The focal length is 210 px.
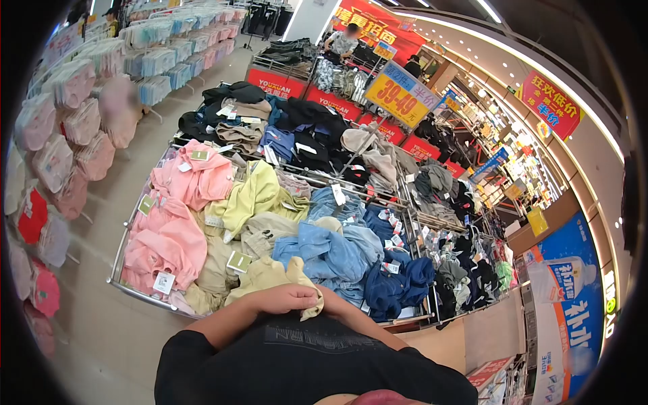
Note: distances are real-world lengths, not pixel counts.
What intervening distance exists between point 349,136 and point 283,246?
96.8 cm

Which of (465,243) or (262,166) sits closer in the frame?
(262,166)

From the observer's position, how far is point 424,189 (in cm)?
165.2

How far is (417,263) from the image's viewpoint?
3.349ft

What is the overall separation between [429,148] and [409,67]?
2.13 meters

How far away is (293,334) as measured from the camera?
28.7 cm

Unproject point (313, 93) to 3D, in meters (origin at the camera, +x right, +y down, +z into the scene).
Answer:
(-0.115, -1.334, 2.260)

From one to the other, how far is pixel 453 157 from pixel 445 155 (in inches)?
6.14

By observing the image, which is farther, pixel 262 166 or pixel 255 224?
pixel 262 166

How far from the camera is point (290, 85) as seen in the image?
213.2 centimetres

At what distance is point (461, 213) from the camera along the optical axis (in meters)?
1.75

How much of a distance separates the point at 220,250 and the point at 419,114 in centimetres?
100.9

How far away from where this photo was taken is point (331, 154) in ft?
4.13

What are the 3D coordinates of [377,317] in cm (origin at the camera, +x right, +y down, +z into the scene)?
(25.2, 52.5, 83.7)

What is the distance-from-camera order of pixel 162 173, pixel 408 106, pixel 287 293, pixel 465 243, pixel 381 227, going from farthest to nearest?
1. pixel 465 243
2. pixel 381 227
3. pixel 408 106
4. pixel 162 173
5. pixel 287 293

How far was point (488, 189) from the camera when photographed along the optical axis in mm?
6657

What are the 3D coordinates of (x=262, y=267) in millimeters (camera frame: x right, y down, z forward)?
(-183, 193, 591)

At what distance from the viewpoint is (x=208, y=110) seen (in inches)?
39.77

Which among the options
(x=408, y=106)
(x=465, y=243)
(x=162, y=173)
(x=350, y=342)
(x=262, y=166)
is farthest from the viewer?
(x=465, y=243)

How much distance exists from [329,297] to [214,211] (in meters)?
0.54

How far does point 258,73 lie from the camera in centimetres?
201.3

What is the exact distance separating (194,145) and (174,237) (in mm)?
413
